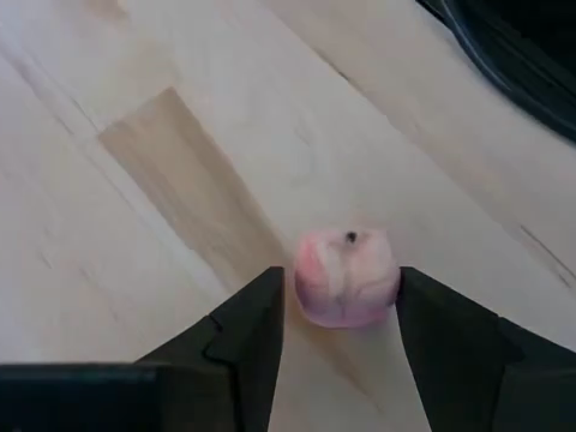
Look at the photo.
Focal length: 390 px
What's the camera's distance to the pale pink fruit near (346, 268)? around 0.102m
the move, not forward, that aims the claw at the pale pink fruit near (346, 268)? left: 0.001m; up: 0.008m
